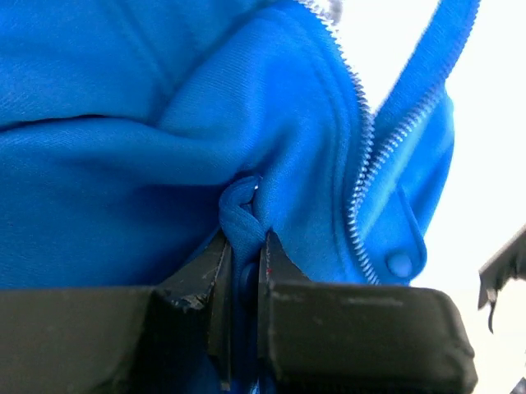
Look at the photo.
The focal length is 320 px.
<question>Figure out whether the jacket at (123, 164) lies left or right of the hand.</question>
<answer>left</answer>
